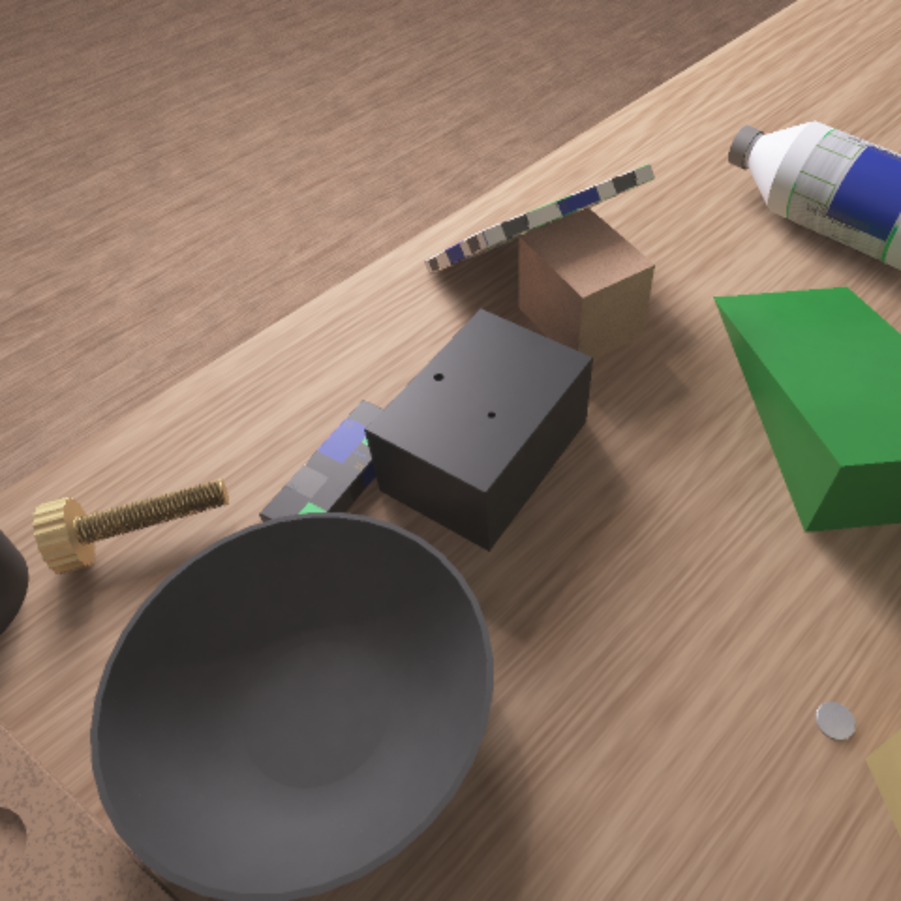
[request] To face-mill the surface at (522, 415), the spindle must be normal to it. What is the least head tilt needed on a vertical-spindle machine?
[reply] 0°
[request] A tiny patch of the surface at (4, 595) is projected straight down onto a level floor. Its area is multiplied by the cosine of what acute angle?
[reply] 88°
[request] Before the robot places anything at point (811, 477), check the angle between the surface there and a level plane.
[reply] 90°
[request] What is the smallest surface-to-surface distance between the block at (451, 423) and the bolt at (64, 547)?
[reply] 81 millimetres
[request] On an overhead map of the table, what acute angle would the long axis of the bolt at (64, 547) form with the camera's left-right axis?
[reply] 17°
